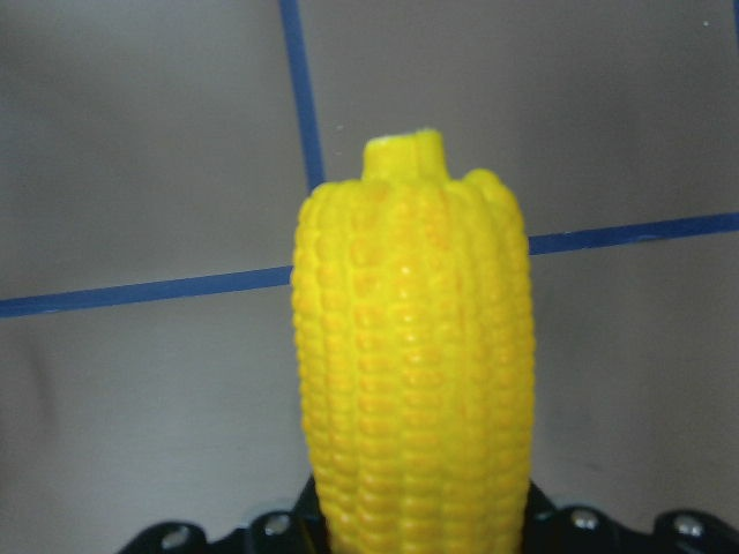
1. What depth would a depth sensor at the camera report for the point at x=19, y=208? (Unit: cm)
28.7 cm.
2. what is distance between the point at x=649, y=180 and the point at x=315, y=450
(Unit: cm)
24.1 cm.
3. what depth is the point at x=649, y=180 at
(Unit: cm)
27.8 cm.
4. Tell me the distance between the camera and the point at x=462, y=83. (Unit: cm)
27.7 cm.
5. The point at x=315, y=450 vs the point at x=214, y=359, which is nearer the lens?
The point at x=315, y=450.
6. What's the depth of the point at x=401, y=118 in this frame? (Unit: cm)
27.9 cm.
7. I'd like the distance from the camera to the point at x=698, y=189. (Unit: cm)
27.7 cm.
